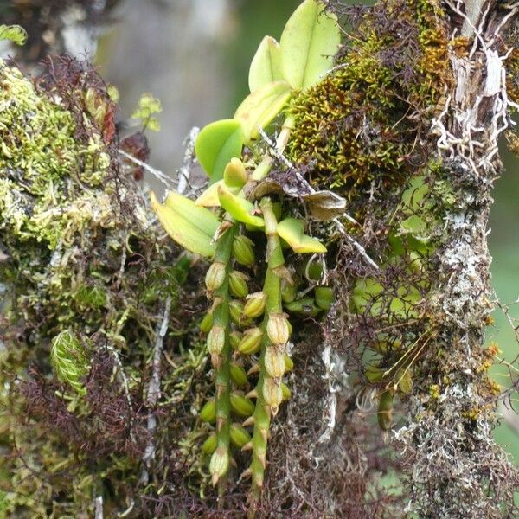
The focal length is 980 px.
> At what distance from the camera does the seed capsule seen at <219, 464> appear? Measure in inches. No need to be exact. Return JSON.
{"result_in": 9}
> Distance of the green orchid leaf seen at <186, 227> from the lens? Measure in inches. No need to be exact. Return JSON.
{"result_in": 10}
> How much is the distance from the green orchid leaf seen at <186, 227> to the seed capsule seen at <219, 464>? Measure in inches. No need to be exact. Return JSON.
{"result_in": 2}
